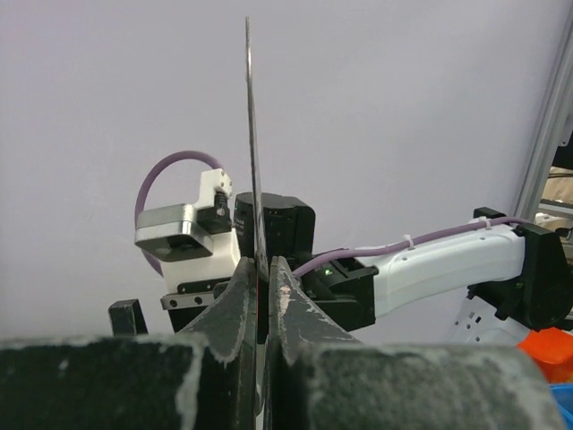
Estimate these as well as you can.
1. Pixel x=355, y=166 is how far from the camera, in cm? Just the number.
72
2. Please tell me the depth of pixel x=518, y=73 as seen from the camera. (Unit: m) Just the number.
0.69
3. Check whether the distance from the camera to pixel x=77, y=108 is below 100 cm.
yep
